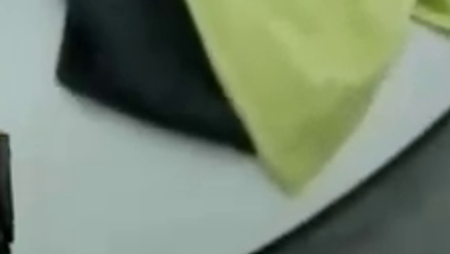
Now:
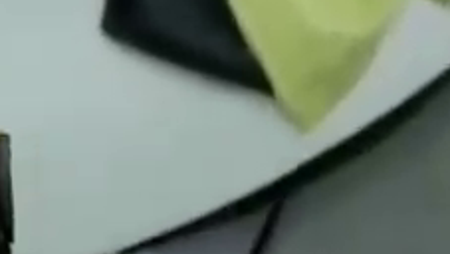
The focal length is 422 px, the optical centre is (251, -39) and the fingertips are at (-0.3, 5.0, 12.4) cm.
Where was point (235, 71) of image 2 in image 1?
[210, 127]
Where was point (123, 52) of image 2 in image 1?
[82, 106]
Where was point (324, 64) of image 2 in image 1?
[313, 115]
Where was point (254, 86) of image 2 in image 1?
[233, 144]
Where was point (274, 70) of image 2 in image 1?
[256, 123]
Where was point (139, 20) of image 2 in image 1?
[100, 68]
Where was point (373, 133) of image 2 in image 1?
[368, 188]
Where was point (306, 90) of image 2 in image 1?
[293, 146]
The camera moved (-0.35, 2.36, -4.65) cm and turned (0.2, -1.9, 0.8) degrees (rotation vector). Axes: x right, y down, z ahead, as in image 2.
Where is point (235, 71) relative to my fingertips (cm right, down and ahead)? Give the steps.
Match in image 1: (210, 127)
Lens distortion: too large to triangulate
Depth: about 27.7 cm
Right of the camera: about -1.1 cm
Down from the camera: about 7.4 cm
From the fingertips = (right, down, depth) - fingertips = (-1.1, 7.4, 27.7) - (-0.3, 5.0, 12.4) = (-0.8, 2.4, 15.3) cm
Is that point where the fingertips would close? no
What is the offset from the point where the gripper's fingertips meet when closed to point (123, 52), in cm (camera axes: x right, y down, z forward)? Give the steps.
Match in image 1: (82, 106)
Lens distortion: too large to triangulate
Depth: about 26.8 cm
Right of the camera: about -8.5 cm
Down from the camera: about 6.1 cm
From the fingertips = (right, down, depth) - fingertips = (-8.5, 6.1, 26.8) - (-0.3, 5.0, 12.4) = (-8.2, 1.1, 14.4) cm
Is that point where the fingertips would close? no
